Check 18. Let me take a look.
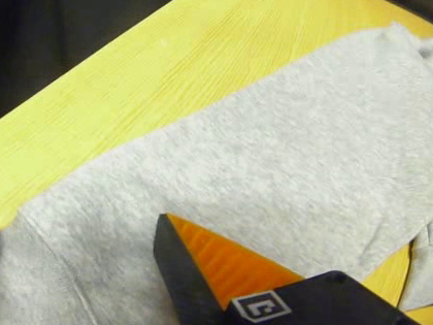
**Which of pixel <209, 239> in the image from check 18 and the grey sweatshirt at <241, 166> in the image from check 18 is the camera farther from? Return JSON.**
{"answer": "grey sweatshirt at <241, 166> in the image from check 18"}

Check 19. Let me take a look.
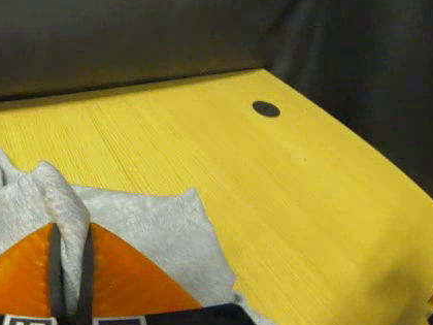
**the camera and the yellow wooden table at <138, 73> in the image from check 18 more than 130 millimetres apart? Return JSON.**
{"answer": true}

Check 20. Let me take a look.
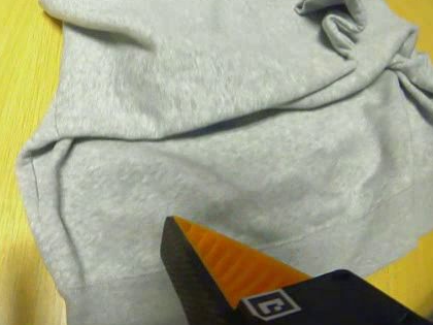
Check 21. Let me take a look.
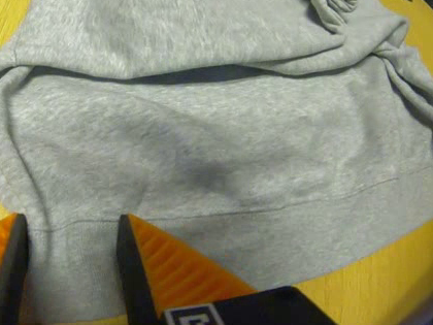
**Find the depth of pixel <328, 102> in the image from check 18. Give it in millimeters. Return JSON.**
{"answer_mm": 261}

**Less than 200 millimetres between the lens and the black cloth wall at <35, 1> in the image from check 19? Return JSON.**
{"answer": false}

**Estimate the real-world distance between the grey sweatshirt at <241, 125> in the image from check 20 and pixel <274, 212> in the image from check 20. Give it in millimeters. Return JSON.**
{"answer_mm": 78}

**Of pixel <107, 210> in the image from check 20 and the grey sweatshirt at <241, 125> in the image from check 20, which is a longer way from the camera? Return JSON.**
{"answer": "grey sweatshirt at <241, 125> in the image from check 20"}

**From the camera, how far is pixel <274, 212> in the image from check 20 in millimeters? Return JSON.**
{"answer_mm": 213}

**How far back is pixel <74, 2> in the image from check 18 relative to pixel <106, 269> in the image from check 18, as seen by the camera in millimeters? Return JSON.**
{"answer_mm": 410}

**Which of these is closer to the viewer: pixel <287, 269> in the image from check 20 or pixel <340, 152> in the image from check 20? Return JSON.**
{"answer": "pixel <287, 269> in the image from check 20"}

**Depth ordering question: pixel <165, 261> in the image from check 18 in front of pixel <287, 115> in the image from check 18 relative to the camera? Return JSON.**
{"answer": true}

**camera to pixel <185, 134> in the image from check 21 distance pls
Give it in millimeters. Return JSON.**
{"answer_mm": 177}

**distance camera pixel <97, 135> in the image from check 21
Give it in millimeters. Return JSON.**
{"answer_mm": 160}

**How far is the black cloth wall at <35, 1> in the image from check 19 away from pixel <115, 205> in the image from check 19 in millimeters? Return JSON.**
{"answer_mm": 286}

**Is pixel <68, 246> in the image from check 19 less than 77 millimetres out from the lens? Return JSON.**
{"answer": false}

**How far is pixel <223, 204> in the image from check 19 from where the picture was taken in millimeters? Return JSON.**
{"answer_mm": 377}

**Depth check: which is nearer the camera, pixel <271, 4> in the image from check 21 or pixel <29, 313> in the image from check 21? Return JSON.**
{"answer": "pixel <29, 313> in the image from check 21"}

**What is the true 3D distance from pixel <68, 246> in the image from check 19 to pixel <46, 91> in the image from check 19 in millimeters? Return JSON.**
{"answer_mm": 374}

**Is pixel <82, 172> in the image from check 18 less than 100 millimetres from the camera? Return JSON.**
{"answer": false}

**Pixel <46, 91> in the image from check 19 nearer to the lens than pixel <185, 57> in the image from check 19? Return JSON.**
{"answer": true}

